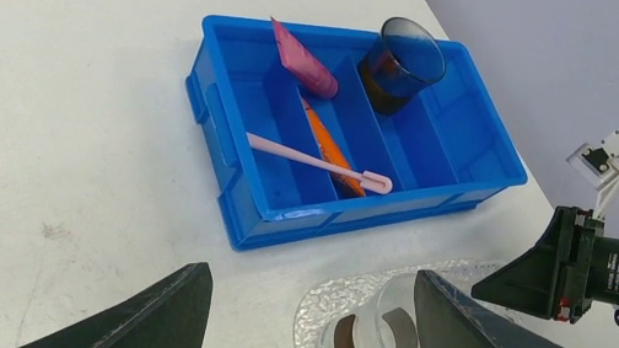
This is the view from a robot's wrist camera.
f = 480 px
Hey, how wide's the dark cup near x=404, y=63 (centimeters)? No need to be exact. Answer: Best guess: 7cm.
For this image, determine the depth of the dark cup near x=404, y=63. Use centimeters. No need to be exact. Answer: About 51cm from the camera.
